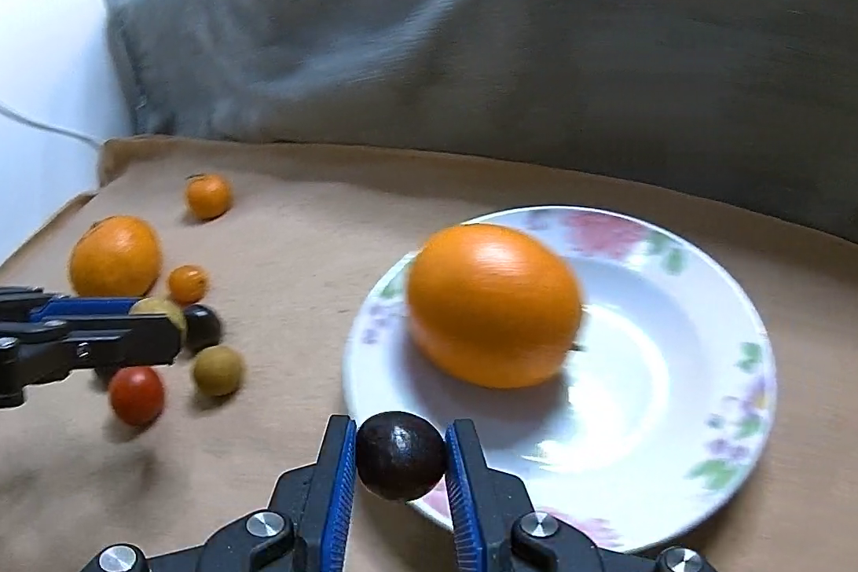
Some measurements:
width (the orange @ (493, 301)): 3 inches
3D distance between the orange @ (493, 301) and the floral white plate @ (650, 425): 3 inches
